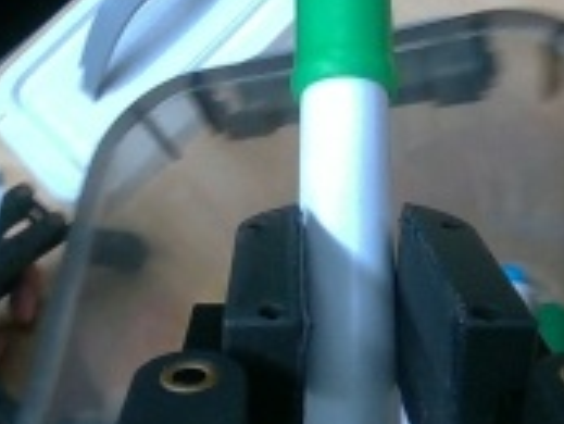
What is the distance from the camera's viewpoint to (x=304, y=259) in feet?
0.330

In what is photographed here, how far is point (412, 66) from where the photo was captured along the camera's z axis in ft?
0.720

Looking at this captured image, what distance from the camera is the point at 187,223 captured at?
27.0 centimetres

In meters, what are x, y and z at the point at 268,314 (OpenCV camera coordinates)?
(-0.001, 0.012, 0.080)

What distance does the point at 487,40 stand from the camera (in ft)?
0.680

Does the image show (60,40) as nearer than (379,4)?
No

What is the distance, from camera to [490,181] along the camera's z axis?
0.265 meters

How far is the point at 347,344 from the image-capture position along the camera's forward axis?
9.3cm

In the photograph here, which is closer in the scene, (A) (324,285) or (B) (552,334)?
(A) (324,285)

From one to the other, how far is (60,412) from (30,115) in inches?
12.59

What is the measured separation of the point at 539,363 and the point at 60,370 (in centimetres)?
15.3

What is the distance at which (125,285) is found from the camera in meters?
0.232

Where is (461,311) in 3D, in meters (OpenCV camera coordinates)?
(0.019, 0.011, 0.075)

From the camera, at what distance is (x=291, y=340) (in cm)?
7.6

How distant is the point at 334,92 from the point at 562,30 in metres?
0.119

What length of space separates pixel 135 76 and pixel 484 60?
0.285m

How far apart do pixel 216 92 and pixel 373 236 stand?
15.3 centimetres

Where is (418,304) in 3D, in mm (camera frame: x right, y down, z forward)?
(17, 12, 89)

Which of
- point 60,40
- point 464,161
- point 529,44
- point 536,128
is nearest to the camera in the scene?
point 529,44

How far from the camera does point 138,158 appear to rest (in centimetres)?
24.4

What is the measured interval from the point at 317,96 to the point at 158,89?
148mm

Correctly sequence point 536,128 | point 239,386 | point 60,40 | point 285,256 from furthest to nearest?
point 60,40 → point 536,128 → point 285,256 → point 239,386
